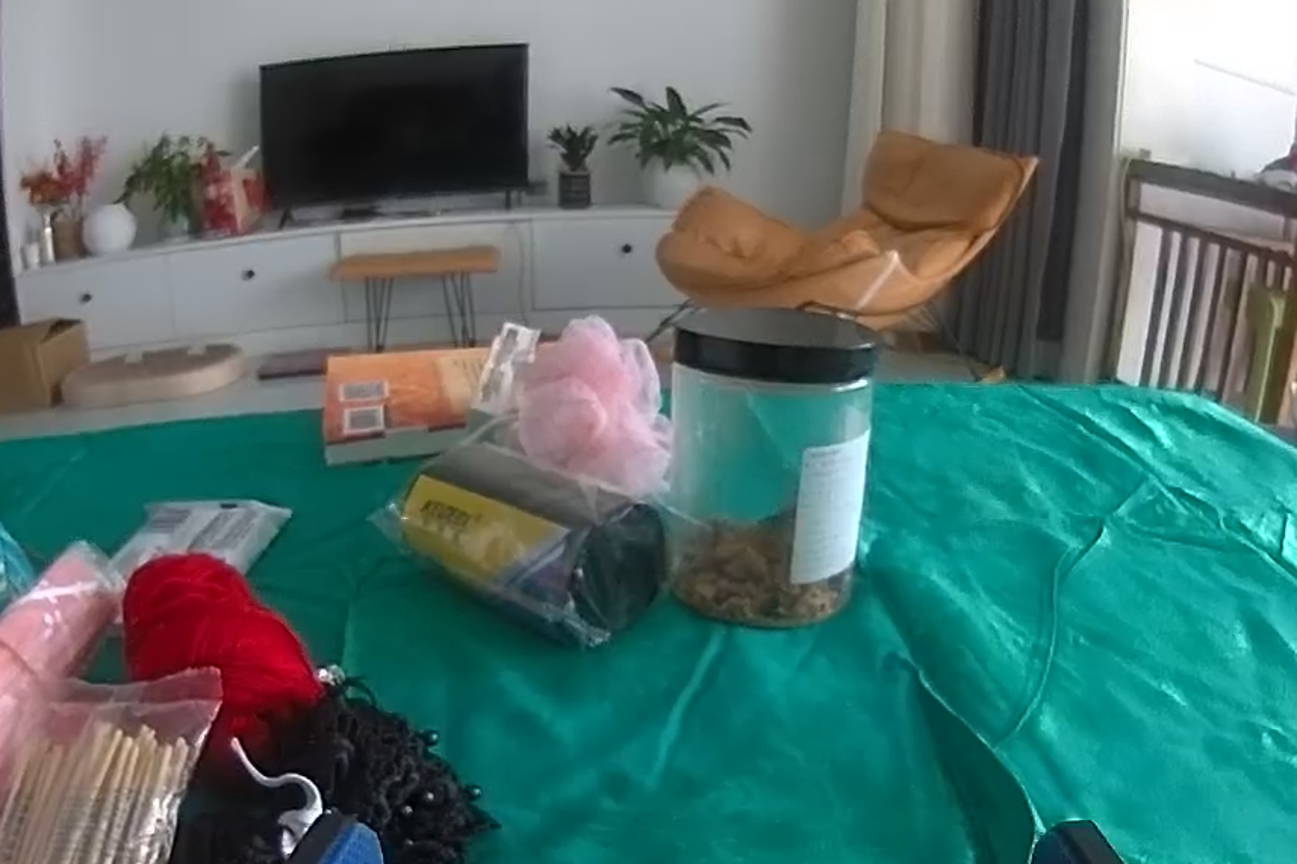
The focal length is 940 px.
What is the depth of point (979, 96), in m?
2.549
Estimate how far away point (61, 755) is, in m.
0.223
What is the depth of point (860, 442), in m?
0.372
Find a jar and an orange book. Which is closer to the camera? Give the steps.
Jar: at (772, 389), depth: about 34.9 cm
Orange book: at (386, 403), depth: about 57.0 cm
Compare the depths: 34.9 < 57.0
Answer: jar
